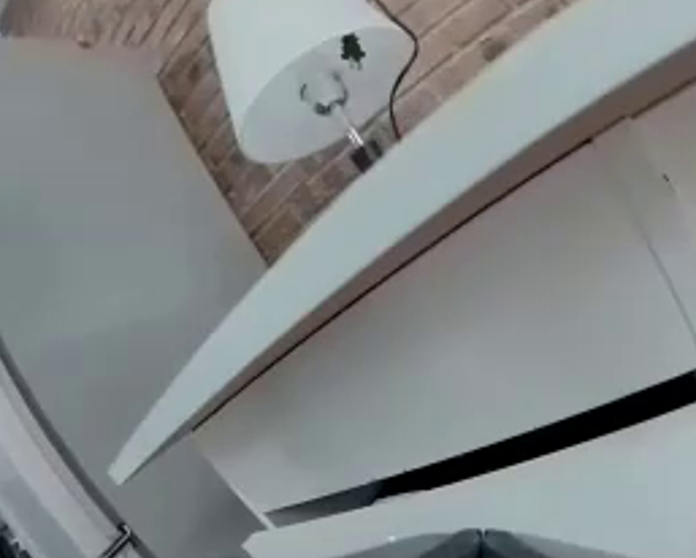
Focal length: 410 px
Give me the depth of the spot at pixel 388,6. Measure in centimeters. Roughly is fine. Around 68 cm.
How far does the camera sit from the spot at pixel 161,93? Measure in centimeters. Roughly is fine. 90 cm.
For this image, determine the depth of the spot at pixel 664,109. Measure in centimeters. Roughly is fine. 8 cm from the camera.
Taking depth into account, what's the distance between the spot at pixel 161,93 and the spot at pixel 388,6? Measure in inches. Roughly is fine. It's about 21 in.
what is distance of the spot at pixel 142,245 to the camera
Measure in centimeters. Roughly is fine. Its depth is about 68 cm.
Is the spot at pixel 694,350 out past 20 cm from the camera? nope
